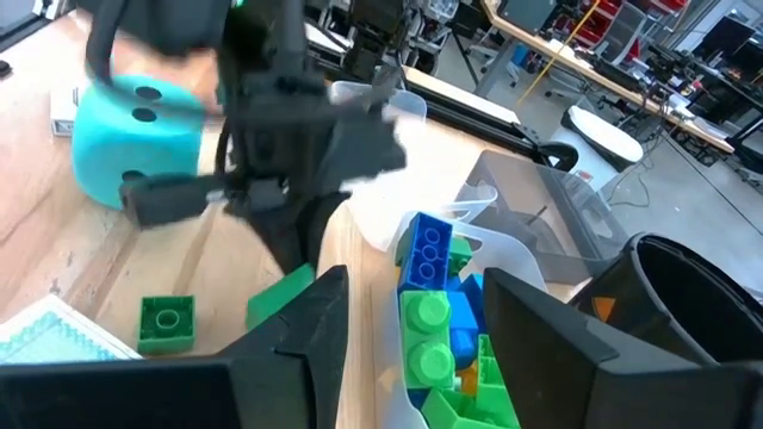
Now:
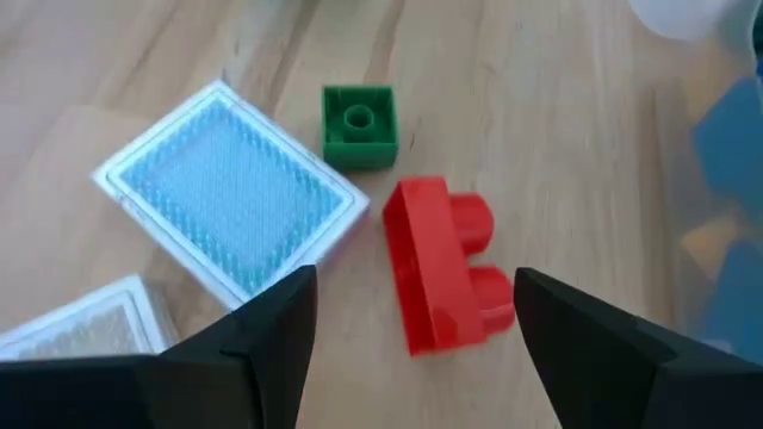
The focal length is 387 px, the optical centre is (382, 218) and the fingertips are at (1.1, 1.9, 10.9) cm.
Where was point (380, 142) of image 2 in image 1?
[182, 336]
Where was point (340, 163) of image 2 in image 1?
[148, 352]
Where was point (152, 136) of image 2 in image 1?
out of view
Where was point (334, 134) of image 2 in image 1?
[146, 332]
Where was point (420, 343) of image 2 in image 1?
out of view
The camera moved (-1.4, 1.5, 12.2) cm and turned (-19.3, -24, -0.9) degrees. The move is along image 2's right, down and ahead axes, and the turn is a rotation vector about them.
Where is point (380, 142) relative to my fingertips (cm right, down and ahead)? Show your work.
Same point in image 1: (182, 336)
Lens distortion: small
With the camera's turn undone = (182, 336) rotated by (19.3, 24, 0.9) degrees = (364, 194)
Parallax in y = 194 - 142 = 52 px
Pixels from centre = 194 - 218 = -24 px
Depth = (focal length · move down - pixels from centre · move ahead) / parallax = (387 · 1.5 - (-24) · 12.2) / 52 = (580.5 - (-292.8)) / 52 = 873.3 / 52 = 16.8 cm
Right of the camera = (x - centre x) · depth / focal length = (380 - 382) · 16.8 / 387 = -0.1 cm
Down from the camera = (y - centre y) · depth / focal length = (142 - 218) · 16.8 / 387 = -3.3 cm
Offset = (right, down, depth) - fingertips = (-0.1, -3.3, 16.8) - (1.1, 1.9, 10.9) = (-1.2, -5.2, 5.9) cm
Between the fingers? no
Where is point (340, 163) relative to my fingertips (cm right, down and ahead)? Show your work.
Same point in image 1: (148, 352)
Lens distortion: small
With the camera's turn undone = (148, 352) rotated by (19.3, 24, 0.9) degrees = (340, 205)
Parallax in y = 205 - 163 = 42 px
Pixels from centre = 205 - 218 = -13 px
Depth = (focal length · move down - pixels from centre · move ahead) / parallax = (387 · 1.5 - (-13) · 12.2) / 42 = (580.5 - (-158.6)) / 42 = 739.1 / 42 = 17.6 cm
Right of the camera = (x - centre x) · depth / focal length = (340 - 382) · 17.6 / 387 = -1.9 cm
Down from the camera = (y - centre y) · depth / focal length = (163 - 218) · 17.6 / 387 = -2.5 cm
Offset = (right, down, depth) - fingertips = (-1.9, -2.5, 17.6) - (1.1, 1.9, 10.9) = (-3.0, -4.4, 6.7) cm
Between the fingers? no
